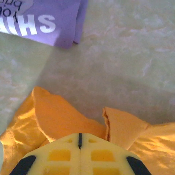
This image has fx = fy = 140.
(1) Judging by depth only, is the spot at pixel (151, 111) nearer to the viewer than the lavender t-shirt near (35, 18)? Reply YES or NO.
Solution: NO
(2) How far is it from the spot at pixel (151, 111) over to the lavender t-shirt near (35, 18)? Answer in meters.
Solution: 0.295 m
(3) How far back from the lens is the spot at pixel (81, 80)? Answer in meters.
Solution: 0.290 m
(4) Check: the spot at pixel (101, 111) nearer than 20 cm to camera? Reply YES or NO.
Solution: NO
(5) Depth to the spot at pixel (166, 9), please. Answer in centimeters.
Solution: 30.2 cm
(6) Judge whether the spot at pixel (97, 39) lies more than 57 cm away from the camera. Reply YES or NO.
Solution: NO
